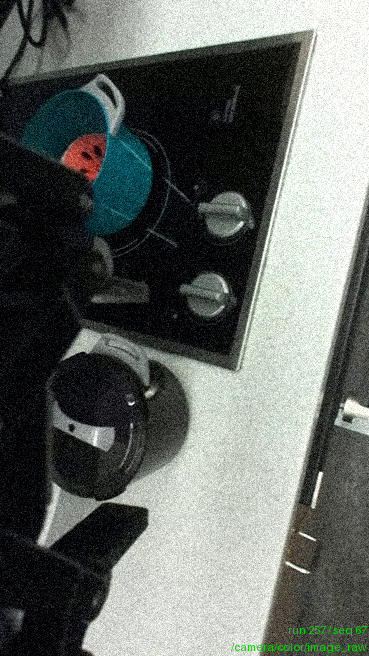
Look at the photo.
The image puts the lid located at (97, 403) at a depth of 29 centimetres.
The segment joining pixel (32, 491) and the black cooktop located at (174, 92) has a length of 41 centimetres.
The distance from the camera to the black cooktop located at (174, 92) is 38 centimetres.
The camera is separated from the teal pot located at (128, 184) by 35 centimetres.
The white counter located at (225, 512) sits 33 centimetres from the camera.
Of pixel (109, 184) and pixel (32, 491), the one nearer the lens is pixel (32, 491).
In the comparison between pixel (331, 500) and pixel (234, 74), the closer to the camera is pixel (234, 74).
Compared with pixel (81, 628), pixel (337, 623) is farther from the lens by 95 centimetres.
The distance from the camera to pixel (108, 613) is 38 centimetres.
